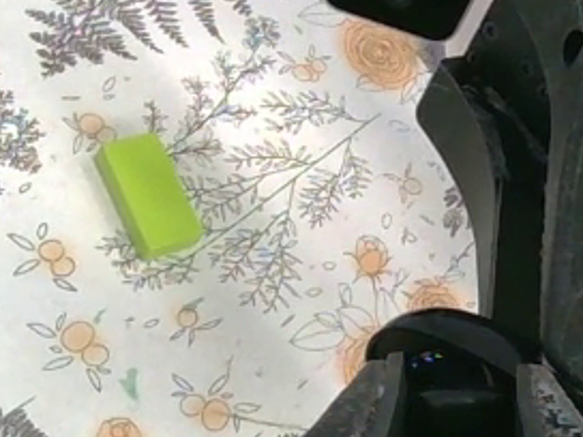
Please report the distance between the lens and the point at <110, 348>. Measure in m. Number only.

0.377

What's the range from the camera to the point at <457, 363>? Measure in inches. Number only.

6.0

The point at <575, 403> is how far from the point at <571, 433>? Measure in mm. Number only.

46

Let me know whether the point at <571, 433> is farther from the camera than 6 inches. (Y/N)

N.

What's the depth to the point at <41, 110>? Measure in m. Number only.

0.412

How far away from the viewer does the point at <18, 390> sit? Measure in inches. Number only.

14.2

